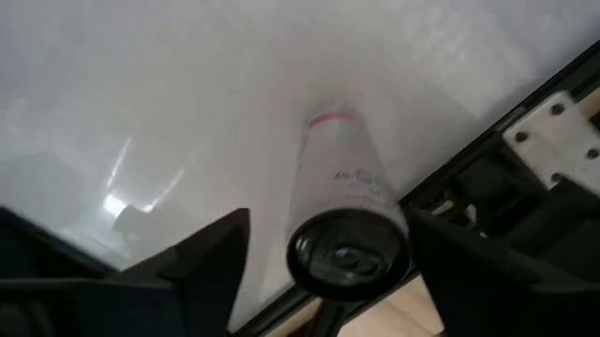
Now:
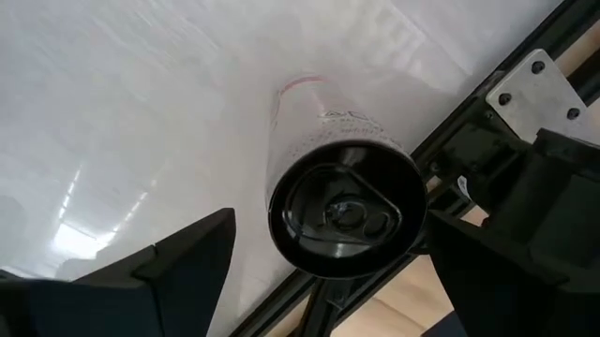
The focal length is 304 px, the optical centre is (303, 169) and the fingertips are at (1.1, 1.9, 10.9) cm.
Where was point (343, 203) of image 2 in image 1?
[345, 249]
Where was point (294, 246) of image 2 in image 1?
[304, 273]
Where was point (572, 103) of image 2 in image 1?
[591, 144]
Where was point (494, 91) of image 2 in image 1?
[511, 129]
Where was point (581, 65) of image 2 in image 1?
out of view
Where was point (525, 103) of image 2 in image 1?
[542, 142]
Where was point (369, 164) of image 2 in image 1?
[366, 225]
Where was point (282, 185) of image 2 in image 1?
[298, 231]
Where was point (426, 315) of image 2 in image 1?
[433, 322]
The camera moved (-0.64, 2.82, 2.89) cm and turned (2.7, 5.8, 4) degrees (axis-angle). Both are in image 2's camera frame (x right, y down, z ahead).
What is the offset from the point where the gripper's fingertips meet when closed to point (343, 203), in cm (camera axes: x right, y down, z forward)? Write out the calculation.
Same point in image 1: (345, 249)
Lens distortion: small
Without the rotation = (345, 249) rotated by (-2.7, -5.8, -4) degrees = (320, 262)
Disparity in y = 262 - 203 = 59 px
Pixels from centre = 262 - 169 = 93 px
Depth = (focal length * move down - pixels from centre * move ahead) / disparity = (304 * 2.82 - 93 * 2.89) / 59 = (857.28 - 268.77) / 59 = 588.51 / 59 = 10.0 cm
Right of the camera = (x - centre x) * depth / focal length = (343 - 303) * 10.0 / 304 = 1.3 cm
Down from the camera = (y - centre y) * depth / focal length = (203 - 169) * 10.0 / 304 = 1.1 cm
Offset = (right, down, depth) - fingertips = (1.3, 1.1, 10.0) - (1.1, 1.9, 10.9) = (0.2, -0.8, -0.9) cm
Is that point where the fingertips would close? maybe
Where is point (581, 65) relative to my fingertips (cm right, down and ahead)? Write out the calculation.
Same point in image 1: out of view, so can't triangulate
Estimated depth ≈ 22.0 cm
Right of the camera ≈ 20.4 cm
Down from the camera ≈ -7.7 cm
Offset = (right, down, depth) - fingertips = (20.4, -7.7, 22.0) - (1.1, 1.9, 10.9) = (19.3, -9.6, 11.1) cm
Is that point where the fingertips would close? no
